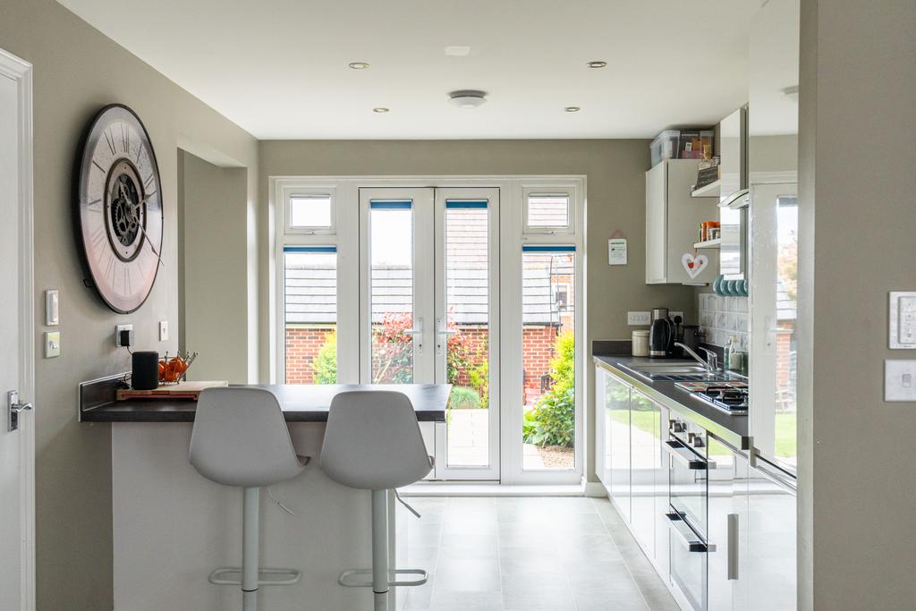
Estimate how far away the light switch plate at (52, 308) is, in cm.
261.9
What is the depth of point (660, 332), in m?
4.832
